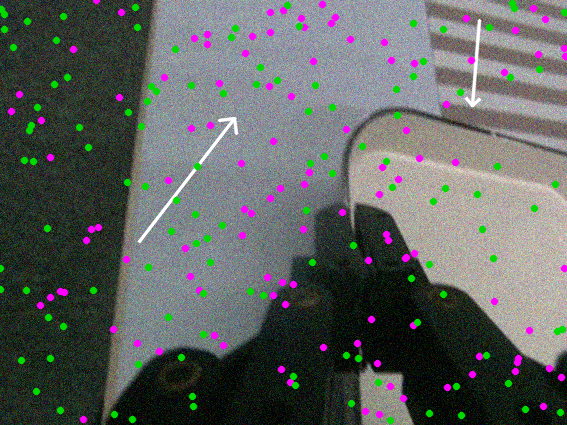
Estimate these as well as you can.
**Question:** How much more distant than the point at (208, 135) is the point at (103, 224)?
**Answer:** approx. 60.5 cm

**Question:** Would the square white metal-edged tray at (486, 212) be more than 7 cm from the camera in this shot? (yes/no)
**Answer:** yes

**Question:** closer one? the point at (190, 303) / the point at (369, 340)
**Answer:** the point at (369, 340)

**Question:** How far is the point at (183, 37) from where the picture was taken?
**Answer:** approx. 17.3 cm

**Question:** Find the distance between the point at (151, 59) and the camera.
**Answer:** approx. 16.8 cm

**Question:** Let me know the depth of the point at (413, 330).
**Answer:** approx. 7.0 cm

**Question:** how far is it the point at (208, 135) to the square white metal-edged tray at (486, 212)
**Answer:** approx. 13.4 cm

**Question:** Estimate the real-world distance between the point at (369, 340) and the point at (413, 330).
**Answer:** approx. 1.3 cm

